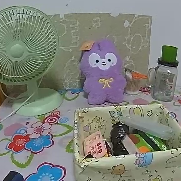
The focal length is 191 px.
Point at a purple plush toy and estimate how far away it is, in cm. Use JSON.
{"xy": [102, 75], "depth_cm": 58.6}
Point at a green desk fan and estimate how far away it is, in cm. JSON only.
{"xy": [20, 56], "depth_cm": 41.8}
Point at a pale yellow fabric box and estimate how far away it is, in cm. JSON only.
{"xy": [131, 171], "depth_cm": 28.4}
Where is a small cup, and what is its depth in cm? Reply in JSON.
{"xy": [132, 85], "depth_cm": 66.0}
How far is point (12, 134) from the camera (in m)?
0.473
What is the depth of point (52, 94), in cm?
62.7
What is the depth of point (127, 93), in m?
0.683
